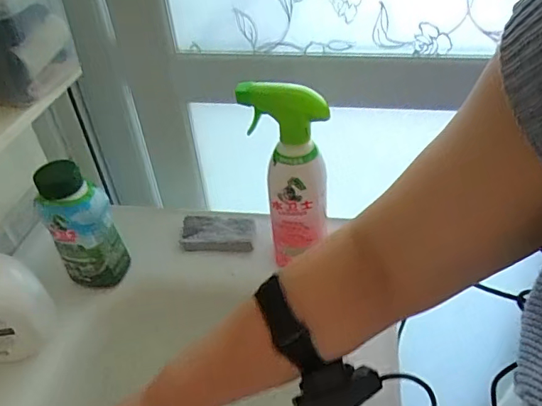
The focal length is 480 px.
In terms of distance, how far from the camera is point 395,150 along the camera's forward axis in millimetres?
630

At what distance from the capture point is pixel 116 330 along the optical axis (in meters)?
0.55

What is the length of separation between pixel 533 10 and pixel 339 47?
1.206 feet

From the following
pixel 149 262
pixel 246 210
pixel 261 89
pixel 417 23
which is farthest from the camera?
pixel 246 210

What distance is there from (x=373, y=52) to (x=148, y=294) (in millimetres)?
396

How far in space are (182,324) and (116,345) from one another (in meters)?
0.07

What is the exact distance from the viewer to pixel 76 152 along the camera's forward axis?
0.74m

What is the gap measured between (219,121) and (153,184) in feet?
0.91

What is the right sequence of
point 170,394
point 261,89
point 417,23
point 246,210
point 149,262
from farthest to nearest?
1. point 246,210
2. point 149,262
3. point 417,23
4. point 261,89
5. point 170,394

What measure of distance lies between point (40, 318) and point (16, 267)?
2.22 inches

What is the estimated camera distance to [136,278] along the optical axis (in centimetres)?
58.8

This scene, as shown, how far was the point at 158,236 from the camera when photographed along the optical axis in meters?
0.63

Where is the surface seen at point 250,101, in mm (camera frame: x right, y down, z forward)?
(-20, -100, 477)

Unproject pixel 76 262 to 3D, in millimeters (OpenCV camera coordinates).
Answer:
(-223, 68, 560)

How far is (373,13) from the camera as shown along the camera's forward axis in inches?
21.58

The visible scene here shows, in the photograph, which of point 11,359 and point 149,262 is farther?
point 149,262

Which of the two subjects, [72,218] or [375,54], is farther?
[375,54]

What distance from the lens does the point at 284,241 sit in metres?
0.56

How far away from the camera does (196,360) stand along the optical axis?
1.241ft

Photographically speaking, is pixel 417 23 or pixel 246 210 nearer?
pixel 417 23

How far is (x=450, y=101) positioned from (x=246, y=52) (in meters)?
0.26

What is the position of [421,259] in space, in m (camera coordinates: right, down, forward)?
(0.106, 0.040, 0.334)

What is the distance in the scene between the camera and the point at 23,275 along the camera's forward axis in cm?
49.2
